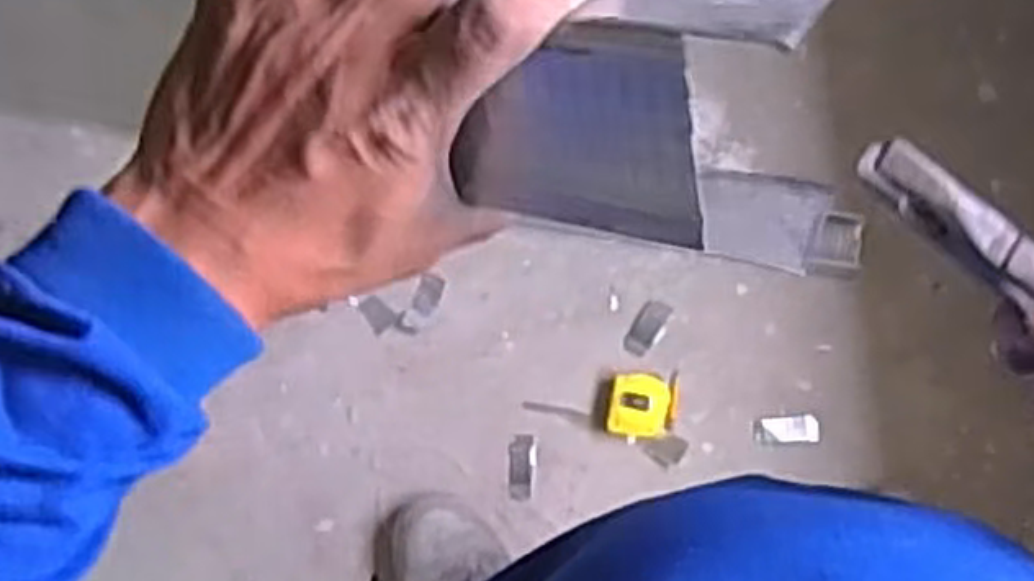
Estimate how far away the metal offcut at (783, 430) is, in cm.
140.0
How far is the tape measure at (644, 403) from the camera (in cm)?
137.5
